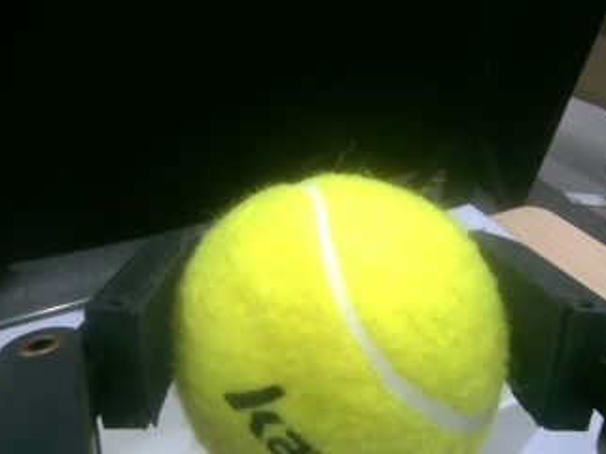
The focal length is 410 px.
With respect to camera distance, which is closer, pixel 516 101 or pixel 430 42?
pixel 430 42

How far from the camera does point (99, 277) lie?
124.9 cm

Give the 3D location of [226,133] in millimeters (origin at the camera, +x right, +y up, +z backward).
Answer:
(-180, 219, -959)

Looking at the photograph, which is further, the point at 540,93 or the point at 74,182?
the point at 540,93

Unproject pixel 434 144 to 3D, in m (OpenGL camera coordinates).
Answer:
(0.394, 0.247, -1.242)

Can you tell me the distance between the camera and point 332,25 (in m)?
0.855

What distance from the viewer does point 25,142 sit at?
0.822 meters

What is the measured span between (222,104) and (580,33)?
2.888ft

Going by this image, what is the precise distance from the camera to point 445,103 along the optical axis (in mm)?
1126

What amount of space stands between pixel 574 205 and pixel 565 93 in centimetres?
69.7

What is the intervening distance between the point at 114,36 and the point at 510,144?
1120 mm

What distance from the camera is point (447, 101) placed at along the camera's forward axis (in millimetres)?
1124

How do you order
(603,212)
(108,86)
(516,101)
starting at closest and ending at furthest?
1. (108,86)
2. (516,101)
3. (603,212)

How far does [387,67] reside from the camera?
97.9 cm

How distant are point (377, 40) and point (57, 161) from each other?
0.750 m

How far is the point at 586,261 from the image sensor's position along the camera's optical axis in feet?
1.291

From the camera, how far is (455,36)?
3.239 feet
